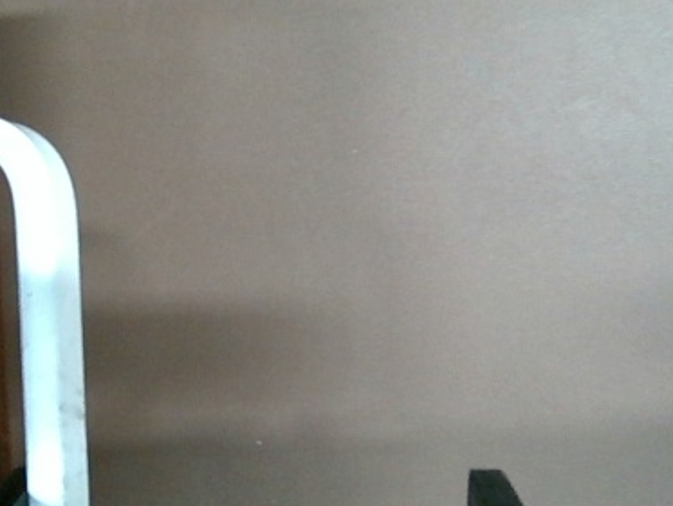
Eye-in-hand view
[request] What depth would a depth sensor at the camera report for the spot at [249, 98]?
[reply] approx. 0.275 metres
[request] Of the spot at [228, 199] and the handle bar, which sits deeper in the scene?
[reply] the spot at [228, 199]
